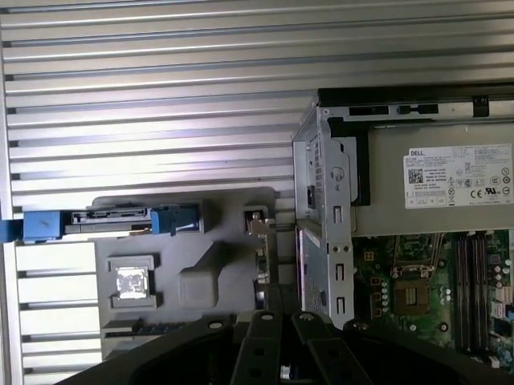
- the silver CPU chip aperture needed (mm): 36
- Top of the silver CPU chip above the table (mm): 15
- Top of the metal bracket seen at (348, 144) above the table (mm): 167
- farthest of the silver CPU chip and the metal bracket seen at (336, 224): silver CPU chip
